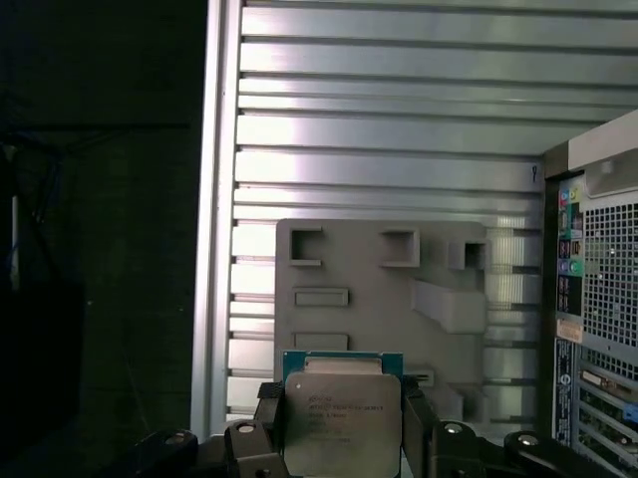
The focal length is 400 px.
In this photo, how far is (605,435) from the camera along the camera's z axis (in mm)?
353

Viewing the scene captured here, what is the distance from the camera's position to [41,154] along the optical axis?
1208 millimetres

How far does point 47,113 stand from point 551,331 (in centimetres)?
150.8

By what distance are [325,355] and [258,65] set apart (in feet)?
1.182

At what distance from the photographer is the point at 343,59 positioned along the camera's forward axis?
0.425m

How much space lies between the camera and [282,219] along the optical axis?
1.372 feet

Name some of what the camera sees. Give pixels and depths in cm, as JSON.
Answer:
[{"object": "grey fixture", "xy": [379, 299], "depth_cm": 41.1}, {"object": "flat square silver-topped cpu", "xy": [341, 410], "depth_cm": 14.4}]

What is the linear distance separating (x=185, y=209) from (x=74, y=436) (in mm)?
809

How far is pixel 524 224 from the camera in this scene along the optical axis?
41.9 cm

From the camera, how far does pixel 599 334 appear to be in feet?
1.109

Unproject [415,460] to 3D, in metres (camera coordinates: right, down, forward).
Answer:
(0.031, 0.068, 0.122)

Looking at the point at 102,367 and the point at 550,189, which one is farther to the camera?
the point at 102,367

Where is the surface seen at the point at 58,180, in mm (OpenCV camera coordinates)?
(-838, -202, 1268)

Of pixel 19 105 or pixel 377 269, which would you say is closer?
pixel 377 269

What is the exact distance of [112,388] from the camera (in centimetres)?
125.0

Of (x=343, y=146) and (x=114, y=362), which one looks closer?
(x=343, y=146)

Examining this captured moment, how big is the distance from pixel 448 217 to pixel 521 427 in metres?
0.236

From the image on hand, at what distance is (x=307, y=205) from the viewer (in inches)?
16.66
